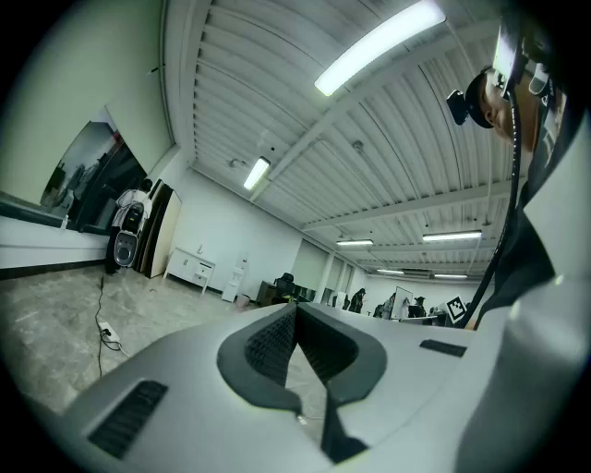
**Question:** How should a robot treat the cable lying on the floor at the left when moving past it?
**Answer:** Steer around it, avoid snagging

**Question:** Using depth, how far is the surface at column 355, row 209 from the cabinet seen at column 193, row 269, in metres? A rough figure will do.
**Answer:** 4.0

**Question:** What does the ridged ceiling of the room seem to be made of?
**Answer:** Corrugated metal

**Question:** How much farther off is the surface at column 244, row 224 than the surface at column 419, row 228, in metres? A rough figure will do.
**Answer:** 1.4

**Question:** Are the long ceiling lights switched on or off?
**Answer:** The ceiling lights are switched on.

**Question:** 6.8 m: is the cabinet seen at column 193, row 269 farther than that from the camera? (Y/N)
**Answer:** N.

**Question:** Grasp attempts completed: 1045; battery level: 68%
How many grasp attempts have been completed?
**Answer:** 1045 grasp attempts have been completed.

